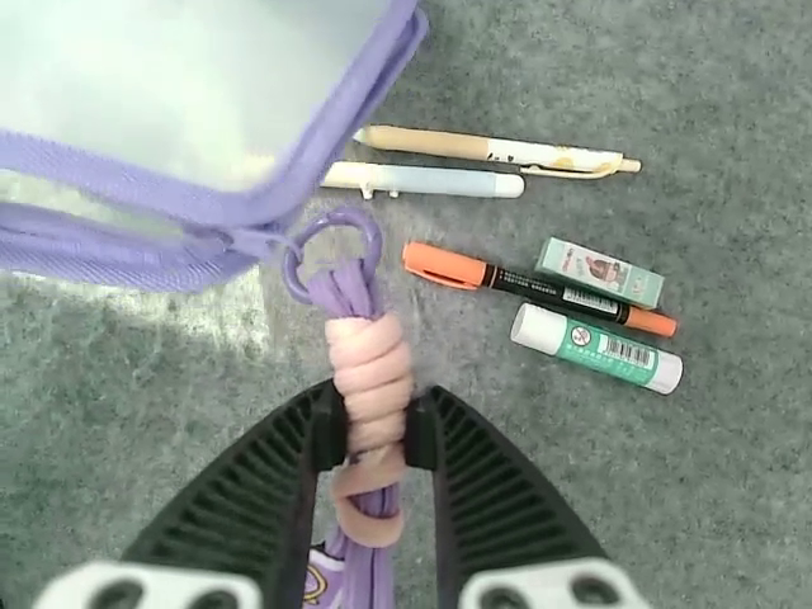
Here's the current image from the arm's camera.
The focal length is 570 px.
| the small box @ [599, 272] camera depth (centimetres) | 27.1 |
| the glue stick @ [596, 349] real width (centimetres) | 1.9 |
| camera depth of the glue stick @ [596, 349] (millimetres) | 269 |
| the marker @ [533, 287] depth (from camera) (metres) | 0.277 |
